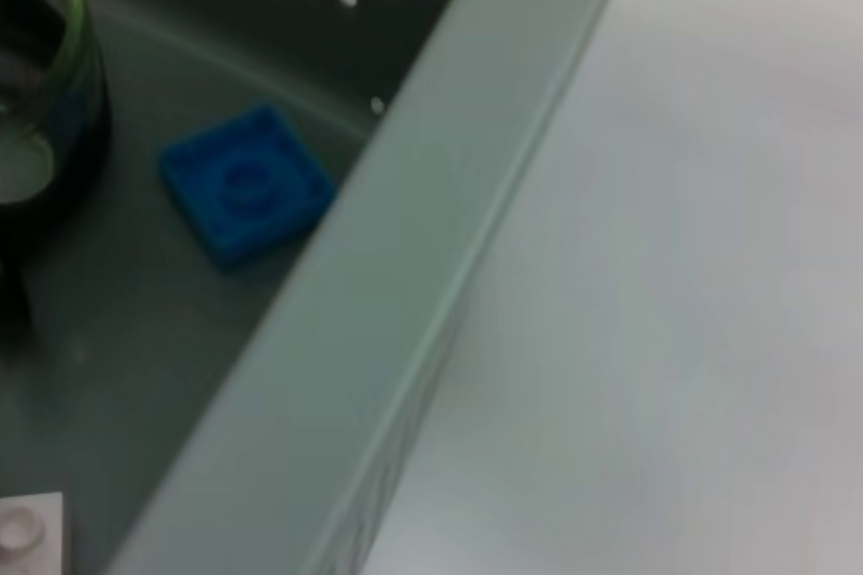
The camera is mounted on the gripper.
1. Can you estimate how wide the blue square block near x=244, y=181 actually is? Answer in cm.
Something like 3.3 centimetres.
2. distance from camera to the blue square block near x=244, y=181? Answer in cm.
Depth: 24.8 centimetres.
